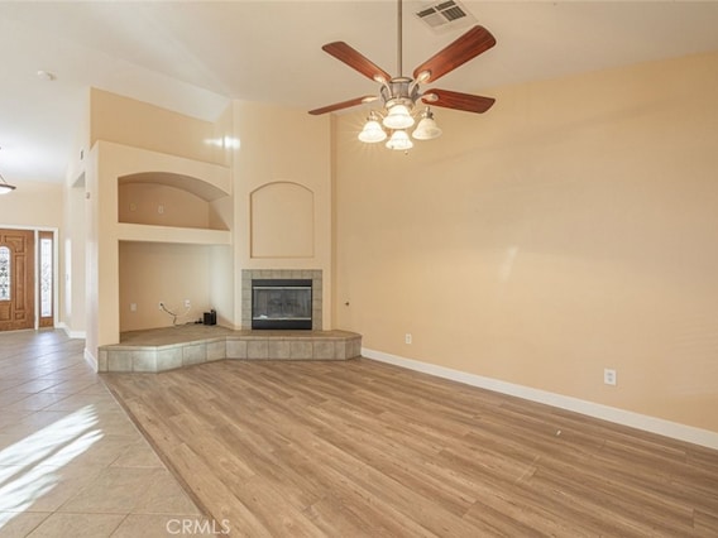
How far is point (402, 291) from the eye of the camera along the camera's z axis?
461 cm

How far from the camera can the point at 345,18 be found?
2899 millimetres

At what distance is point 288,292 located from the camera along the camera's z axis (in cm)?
526

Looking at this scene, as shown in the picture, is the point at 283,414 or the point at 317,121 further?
the point at 317,121

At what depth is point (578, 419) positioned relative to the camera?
319cm

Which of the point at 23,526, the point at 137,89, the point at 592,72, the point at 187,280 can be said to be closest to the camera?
the point at 23,526

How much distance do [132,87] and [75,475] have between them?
4.53m

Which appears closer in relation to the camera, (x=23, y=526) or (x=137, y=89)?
(x=23, y=526)

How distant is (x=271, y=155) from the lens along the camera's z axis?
5.16 m

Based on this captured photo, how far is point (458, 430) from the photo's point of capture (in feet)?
9.59

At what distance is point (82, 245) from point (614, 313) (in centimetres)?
792

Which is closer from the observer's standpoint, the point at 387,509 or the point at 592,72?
the point at 387,509

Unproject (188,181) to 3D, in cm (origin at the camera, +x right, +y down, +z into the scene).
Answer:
(-257, -132, 511)

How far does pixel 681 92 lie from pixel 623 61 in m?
0.51

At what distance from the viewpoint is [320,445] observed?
8.61ft

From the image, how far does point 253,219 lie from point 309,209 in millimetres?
868

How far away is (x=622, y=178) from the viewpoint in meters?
3.16

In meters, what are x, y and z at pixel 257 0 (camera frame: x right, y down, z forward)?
(-0.82, -2.14, 2.73)

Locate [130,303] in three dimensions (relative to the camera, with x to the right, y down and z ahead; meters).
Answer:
(-3.57, 0.55, 5.25)

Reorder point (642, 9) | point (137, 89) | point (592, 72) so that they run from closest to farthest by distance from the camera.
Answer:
point (642, 9) < point (592, 72) < point (137, 89)

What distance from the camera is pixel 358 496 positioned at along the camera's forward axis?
81.0 inches

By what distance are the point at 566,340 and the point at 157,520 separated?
3.52 metres

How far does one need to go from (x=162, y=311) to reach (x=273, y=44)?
435 centimetres
